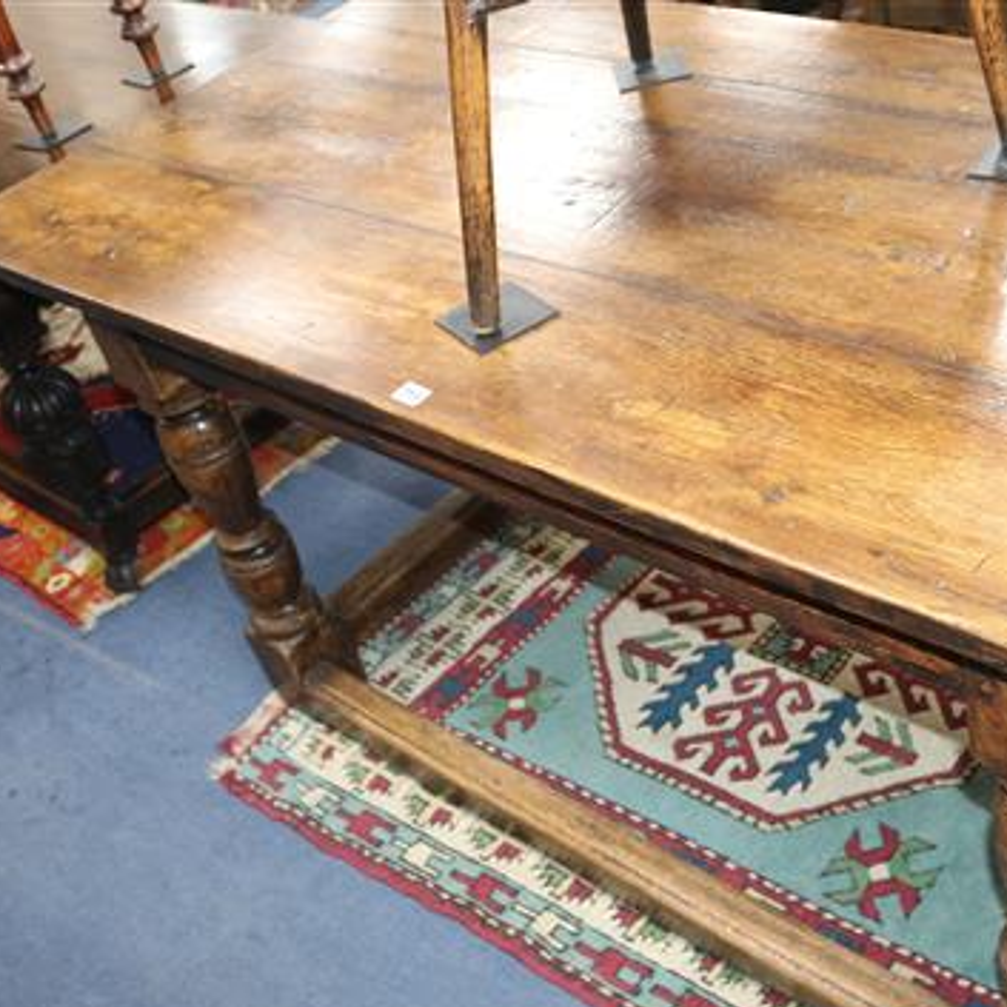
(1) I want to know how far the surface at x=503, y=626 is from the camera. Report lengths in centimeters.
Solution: About 292.4 centimeters
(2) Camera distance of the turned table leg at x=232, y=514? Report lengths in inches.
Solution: About 101.4 inches
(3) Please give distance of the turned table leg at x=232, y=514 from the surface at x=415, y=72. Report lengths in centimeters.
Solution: About 58.2 centimeters
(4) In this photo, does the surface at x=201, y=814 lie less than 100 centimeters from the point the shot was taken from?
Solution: No
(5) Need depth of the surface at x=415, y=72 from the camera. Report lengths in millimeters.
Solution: About 2569 millimeters
